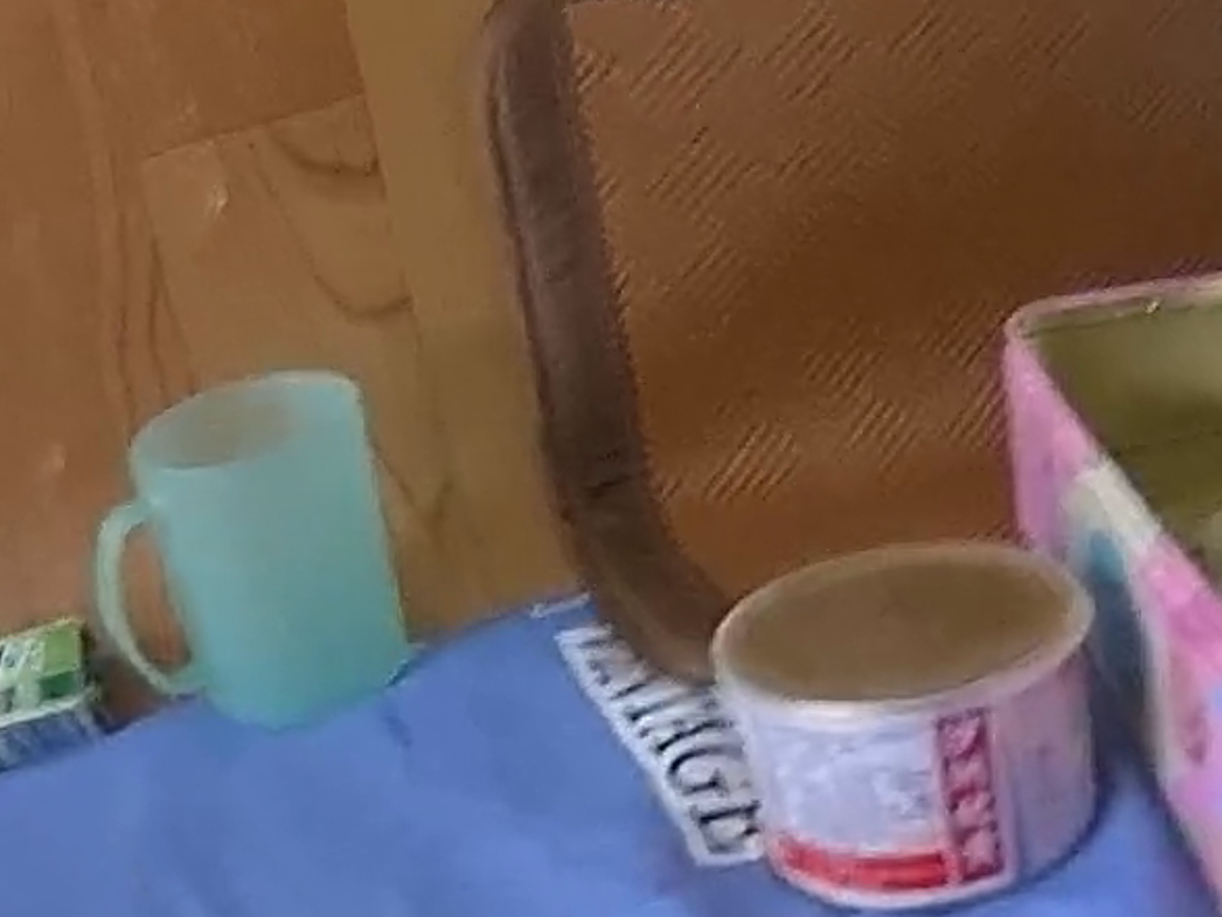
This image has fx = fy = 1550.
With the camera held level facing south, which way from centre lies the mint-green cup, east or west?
east

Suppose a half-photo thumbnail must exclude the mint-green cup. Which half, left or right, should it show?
right

